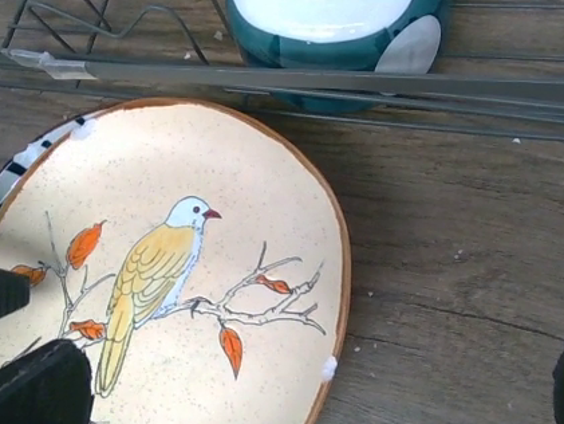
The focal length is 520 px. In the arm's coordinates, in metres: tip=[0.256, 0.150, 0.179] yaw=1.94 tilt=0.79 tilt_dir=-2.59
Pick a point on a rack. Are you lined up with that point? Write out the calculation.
Rack: at (531, 89)
Going straight down, the gripper lands at: (384, 369)
Gap right in the picture: about 0.056 m
Gap up in the picture: about 0.083 m
Picture right, in the arm's axes = (cos(yaw), sin(yaw)) = (cos(1.94), sin(1.94)) = (-0.361, 0.933)
Picture up, in the arm's axes = (-sin(yaw), cos(yaw)) = (-0.933, -0.361)
Move = gap right * picture right + gap up * picture up = 0.056 * (-0.361, 0.933) + 0.083 * (-0.933, -0.361) = (-0.098, 0.022) m
Target = tip + move = (0.256, 0.150) + (-0.098, 0.022) = (0.158, 0.172) m
Distance to move = sqrt((-0.098)^2 + 0.022^2) = 0.100 m
Lined up (within 0.02 m)? 0.100 >= 0.02, so no
